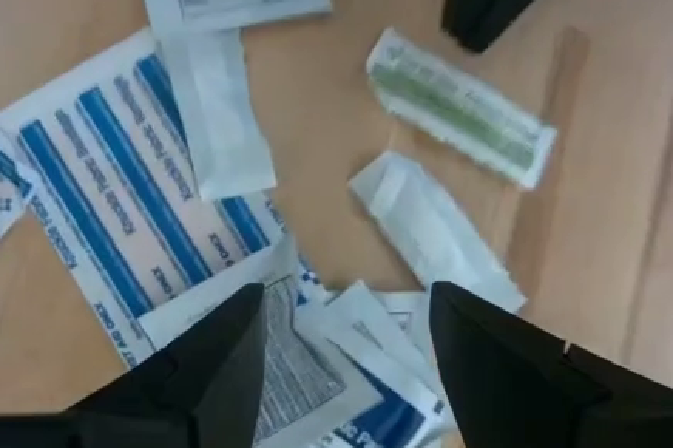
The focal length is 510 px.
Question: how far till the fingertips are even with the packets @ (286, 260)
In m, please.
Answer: In the pointing direction, the distance still to close between the jaws and the packets @ (286, 260) is 0.03 m.

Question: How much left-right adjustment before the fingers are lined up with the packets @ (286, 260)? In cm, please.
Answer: Laterally, the packets @ (286, 260) lies away from the gripper tips by 2 cm to the left.

